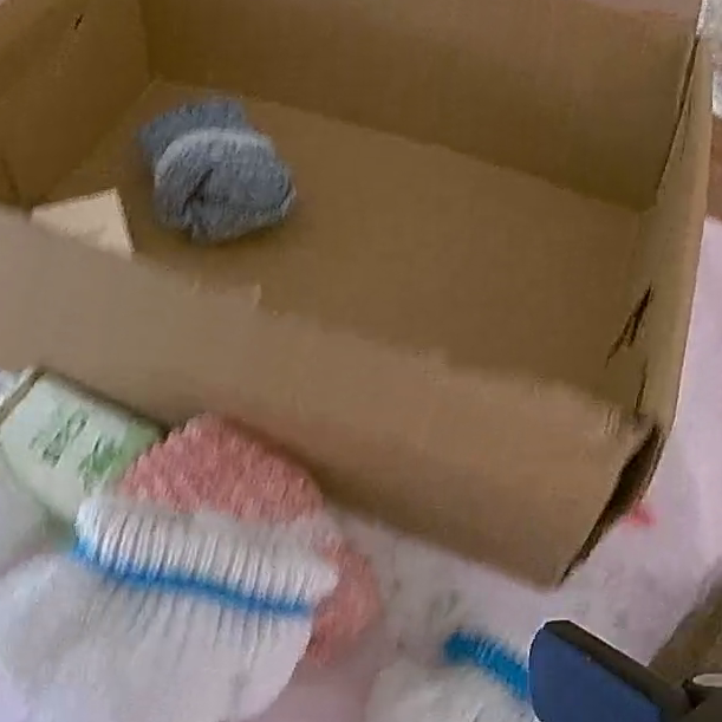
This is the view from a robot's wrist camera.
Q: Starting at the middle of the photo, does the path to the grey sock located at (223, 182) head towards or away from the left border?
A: towards
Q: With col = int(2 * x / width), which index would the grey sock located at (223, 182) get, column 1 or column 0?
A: column 0
